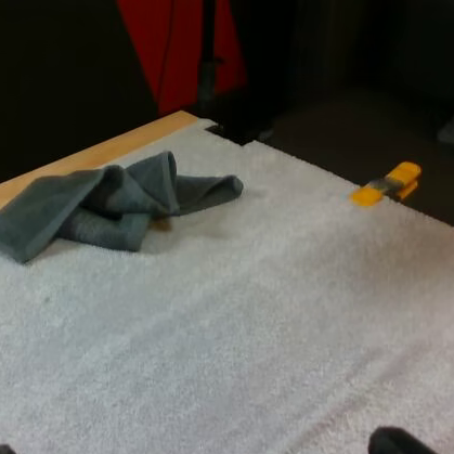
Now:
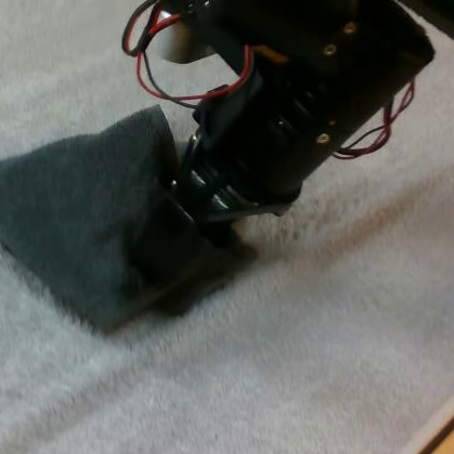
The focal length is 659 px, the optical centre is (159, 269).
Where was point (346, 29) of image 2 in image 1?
moved
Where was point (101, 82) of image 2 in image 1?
[169, 335]
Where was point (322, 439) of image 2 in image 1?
out of view
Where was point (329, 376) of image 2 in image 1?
out of view
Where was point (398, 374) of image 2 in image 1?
out of view
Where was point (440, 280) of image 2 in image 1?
out of view
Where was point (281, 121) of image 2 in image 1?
moved
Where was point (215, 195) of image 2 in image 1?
moved
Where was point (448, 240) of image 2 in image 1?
out of view
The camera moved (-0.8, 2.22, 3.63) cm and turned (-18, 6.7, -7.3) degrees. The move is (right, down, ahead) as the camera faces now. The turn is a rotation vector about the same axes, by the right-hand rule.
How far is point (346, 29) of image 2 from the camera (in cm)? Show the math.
Same point in image 1: it moved, so can't triangulate
Depth ~ 27.0 cm
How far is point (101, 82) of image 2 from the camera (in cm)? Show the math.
Same point in image 1: (169, 335)
Lens distortion: small
Corrected for the turn = (169, 335) rotated by (18, -6.7, 7.3) degrees = (96, 121)
Shift in y = 121 - 82 = 39 px
Pixels from centre = 121 - 269 = -148 px
Depth = (focal length * move down - pixels from centre * move ahead) / shift = (659 * 2.22 - (-148) * 3.63) / 39 = (1462.98 - (-537.24)) / 39 = 2000.22 / 39 = 51.3 cm
